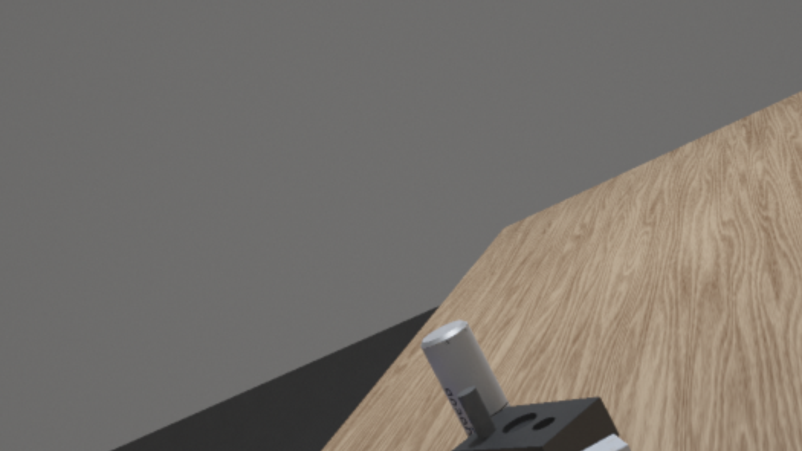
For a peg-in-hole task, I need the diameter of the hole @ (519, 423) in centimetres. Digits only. 3.6
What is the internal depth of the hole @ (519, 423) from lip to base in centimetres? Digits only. 0.6
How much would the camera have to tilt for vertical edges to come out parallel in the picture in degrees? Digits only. 5
